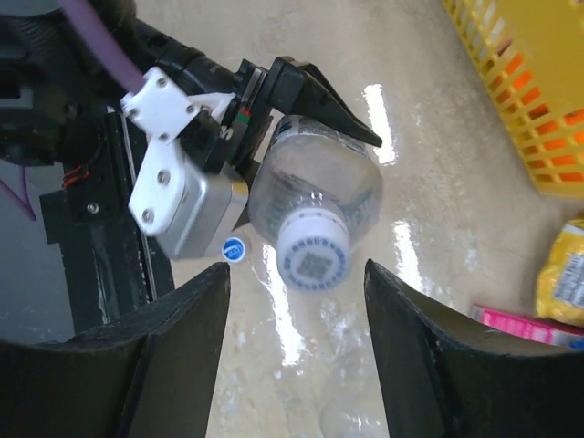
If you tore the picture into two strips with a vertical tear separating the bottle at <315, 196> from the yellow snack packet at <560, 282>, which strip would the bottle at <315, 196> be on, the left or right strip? left
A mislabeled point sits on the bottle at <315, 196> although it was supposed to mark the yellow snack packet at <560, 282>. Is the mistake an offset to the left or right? left
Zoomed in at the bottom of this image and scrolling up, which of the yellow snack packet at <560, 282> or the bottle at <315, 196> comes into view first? the yellow snack packet
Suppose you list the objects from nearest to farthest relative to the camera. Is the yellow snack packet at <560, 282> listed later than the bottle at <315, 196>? yes
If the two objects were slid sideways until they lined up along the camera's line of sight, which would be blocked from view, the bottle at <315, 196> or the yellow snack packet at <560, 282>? the yellow snack packet
